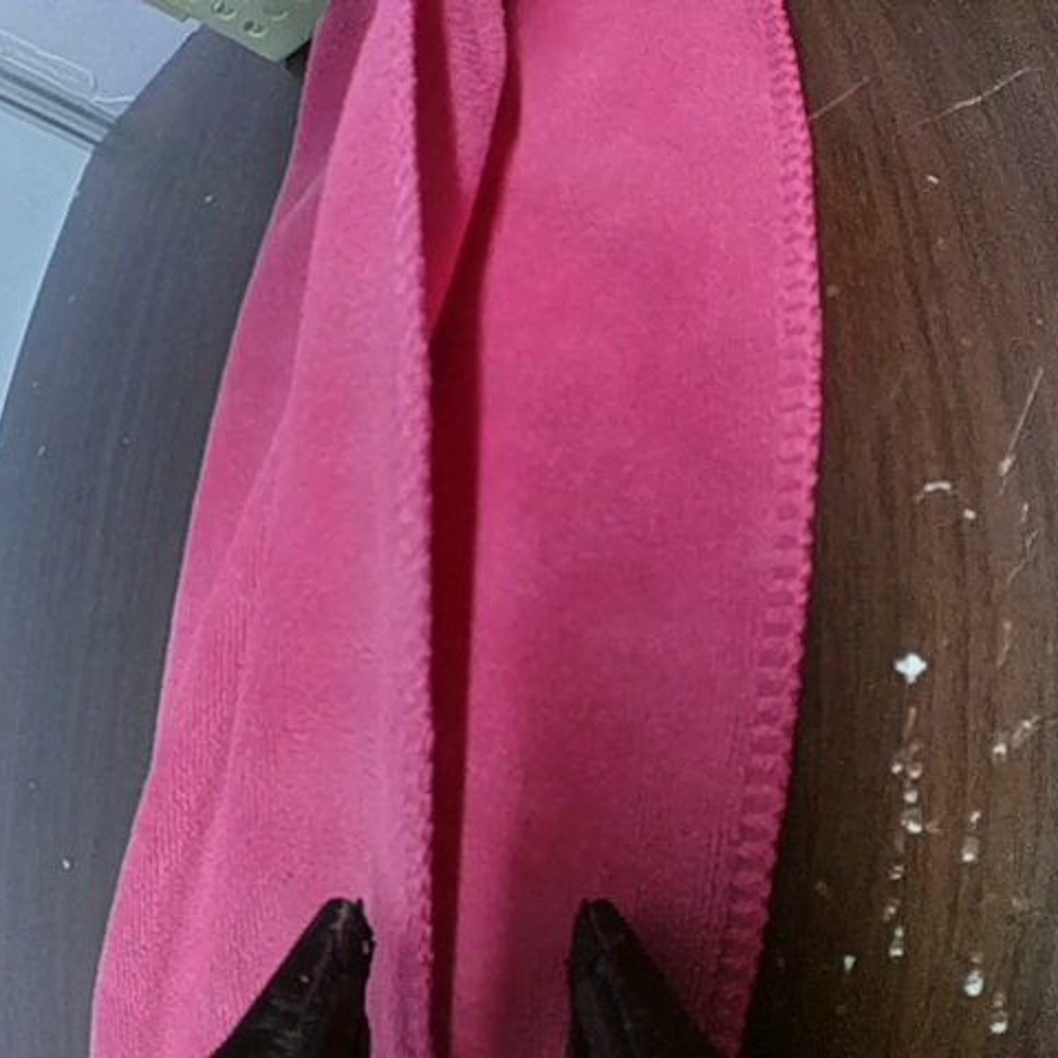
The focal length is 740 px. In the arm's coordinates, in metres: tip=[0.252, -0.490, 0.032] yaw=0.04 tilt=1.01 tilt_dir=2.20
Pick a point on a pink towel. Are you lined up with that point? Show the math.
Pink towel: at (479, 684)
Spot straight below the gripper: (513, 926)
Error right in the picture ≈ -0.004 m
Error up in the picture ≈ 0.038 m
Picture right, in the arm's axes = (cos(yaw), sin(yaw)) = (cos(0.04), sin(0.04)) = (0.999, 0.040)
Picture up, in the arm's axes = (-sin(yaw), cos(yaw)) = (-0.040, 0.999)
Move = error right × picture right + error up × picture up = -0.004 × (0.999, 0.040) + 0.038 × (-0.040, 0.999) = (-0.006, 0.038) m
Goal = tip + move = (0.252, -0.490) + (-0.006, 0.038) = (0.246, -0.452) m
Length of the move = √((-0.006)² + 0.038²) = 0.038 m
Lined up (within 0.02 m)? 0.038 ≥ 0.02, so no
